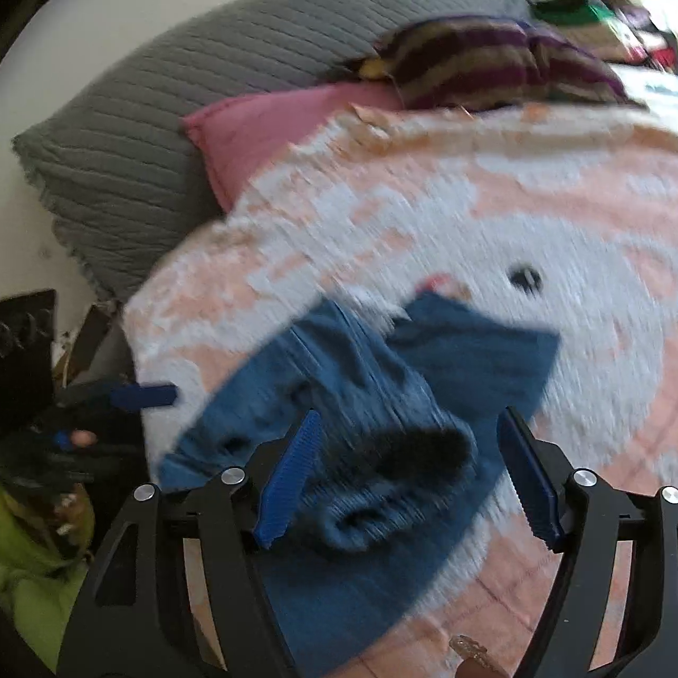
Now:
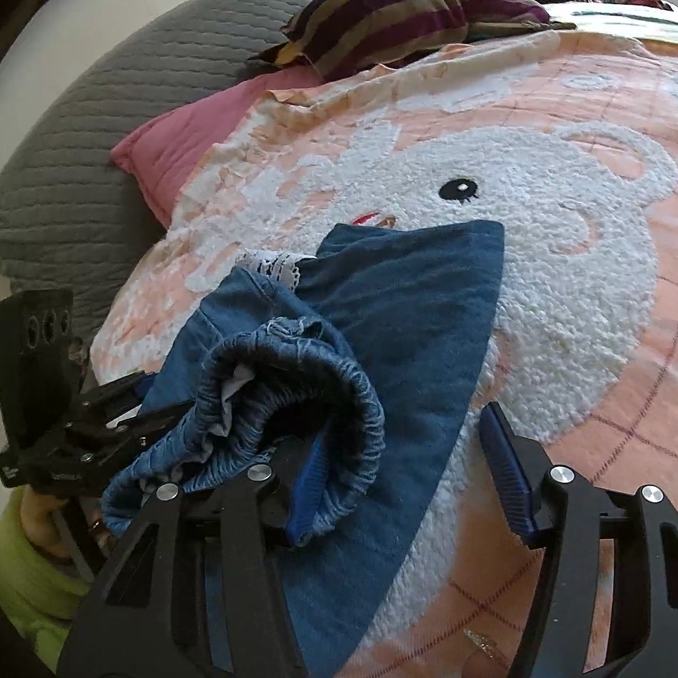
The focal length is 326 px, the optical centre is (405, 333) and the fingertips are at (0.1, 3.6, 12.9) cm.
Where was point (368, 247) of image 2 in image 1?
[454, 322]
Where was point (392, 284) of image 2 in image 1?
[469, 359]
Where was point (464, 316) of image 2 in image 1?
[521, 399]
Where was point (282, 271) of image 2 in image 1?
[376, 319]
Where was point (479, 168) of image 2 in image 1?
[545, 261]
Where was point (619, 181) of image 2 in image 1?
[651, 300]
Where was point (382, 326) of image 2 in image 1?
[458, 391]
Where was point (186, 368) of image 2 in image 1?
[269, 378]
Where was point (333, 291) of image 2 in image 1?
[416, 347]
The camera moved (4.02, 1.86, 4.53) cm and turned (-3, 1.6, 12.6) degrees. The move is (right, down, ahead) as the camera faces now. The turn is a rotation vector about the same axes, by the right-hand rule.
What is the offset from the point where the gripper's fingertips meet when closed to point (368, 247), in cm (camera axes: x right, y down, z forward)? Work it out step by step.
In image 1: (454, 322)
Lens distortion: small
Corrected for the turn = (454, 322) rotated by (3, -1.6, -12.6) degrees = (440, 296)
Parallax in x = 440 - 368 = 72 px
Pixels from centre = 440 - 405 = 35 px
Depth = (focal length · move right - pixels from centre · move ahead) / parallax = (326 · 4.02 - 35 · 4.53) / 72 = (1310.52 - 158.55) / 72 = 1151.97 / 72 = 16.0 cm
Right of the camera ≈ -1.9 cm
Down from the camera ≈ -4.4 cm
From the fingertips = (right, down, depth) - fingertips = (-1.9, -4.4, 16.0) - (0.1, 3.6, 12.9) = (-2.0, -8.0, 3.1) cm
Between the fingers? no
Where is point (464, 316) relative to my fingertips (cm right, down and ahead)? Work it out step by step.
In image 1: (521, 399)
Lens distortion: too large to triangulate
Estimated depth ≈ 11.7 cm
Right of the camera = (x - centre x) · depth / focal length = (464 - 405) · 11.7 / 326 = 2.1 cm
Down from the camera = (y - centre y) · depth / focal length = (316 - 333) · 11.7 / 326 = -0.6 cm
From the fingertips = (right, down, depth) - fingertips = (2.1, -0.6, 11.7) - (0.1, 3.6, 12.9) = (2.0, -4.2, -1.2) cm
Between the fingers? no
